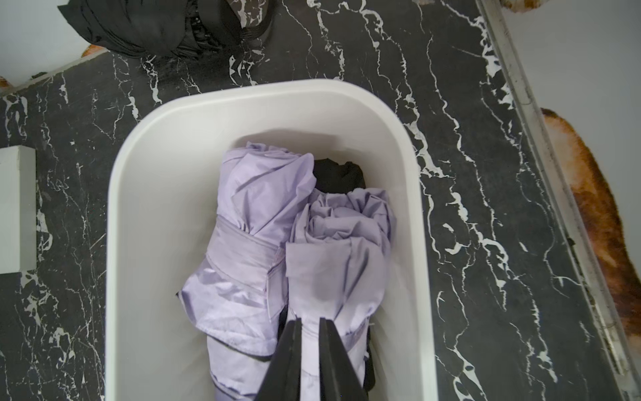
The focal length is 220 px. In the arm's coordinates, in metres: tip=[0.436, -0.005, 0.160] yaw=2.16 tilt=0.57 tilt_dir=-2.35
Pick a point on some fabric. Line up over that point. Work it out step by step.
Fabric: at (337, 248)
Spot straight below the gripper: (317, 312)
Gap right in the picture ≈ 0.010 m
Gap up in the picture ≈ 0.031 m
Picture right, in the arm's axes = (cos(yaw), sin(yaw)) = (cos(2.16), sin(2.16)) = (-0.556, 0.831)
Picture up, in the arm's axes = (-sin(yaw), cos(yaw)) = (-0.831, -0.556)
Move = gap right × picture right + gap up × picture up = 0.010 × (-0.556, 0.831) + 0.031 × (-0.831, -0.556) = (-0.031, -0.009) m
Target = tip + move = (0.436, -0.005) + (-0.031, -0.009) = (0.405, -0.014) m
Distance to move = √((-0.031)² + (-0.009)²) = 0.032 m
Lined up to begin with (within 0.02 m)? 0.032 ≥ 0.02, so no
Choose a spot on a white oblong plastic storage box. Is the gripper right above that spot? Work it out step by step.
White oblong plastic storage box: at (324, 117)
Spot straight below the gripper: (317, 312)
Gap right in the picture ≈ 0.002 m
Gap up in the picture ≈ 0.102 m
Picture right, in the arm's axes = (cos(yaw), sin(yaw)) = (cos(2.16), sin(2.16)) = (-0.556, 0.831)
Picture up, in the arm's axes = (-sin(yaw), cos(yaw)) = (-0.831, -0.556)
Move = gap right × picture right + gap up × picture up = 0.002 × (-0.556, 0.831) + 0.102 × (-0.831, -0.556) = (-0.086, -0.055) m
Target = tip + move = (0.436, -0.005) + (-0.086, -0.055) = (0.350, -0.060) m
Distance to move = √((-0.086)² + (-0.055)²) = 0.102 m
Lined up (within 0.02 m)? 0.102 ≥ 0.02, so no
